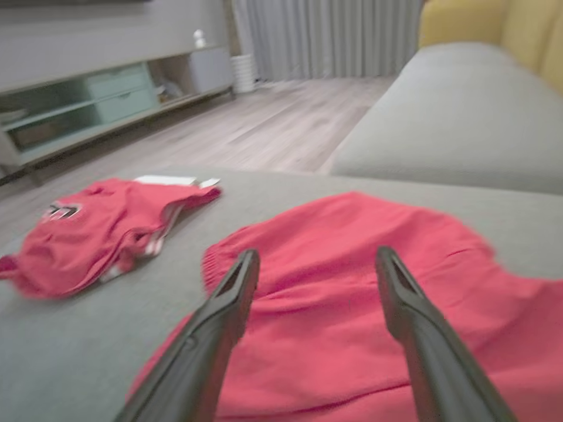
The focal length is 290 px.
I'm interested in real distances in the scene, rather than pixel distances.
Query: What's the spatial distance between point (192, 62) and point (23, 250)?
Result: 2557 mm.
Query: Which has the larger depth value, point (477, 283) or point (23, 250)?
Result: Point (23, 250).
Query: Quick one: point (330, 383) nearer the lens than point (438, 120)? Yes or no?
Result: Yes.
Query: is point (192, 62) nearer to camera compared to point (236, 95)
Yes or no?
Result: Yes.
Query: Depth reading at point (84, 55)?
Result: 2149 mm.
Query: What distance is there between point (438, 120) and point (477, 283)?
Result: 554 mm.
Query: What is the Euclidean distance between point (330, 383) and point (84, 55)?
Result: 2677 mm.
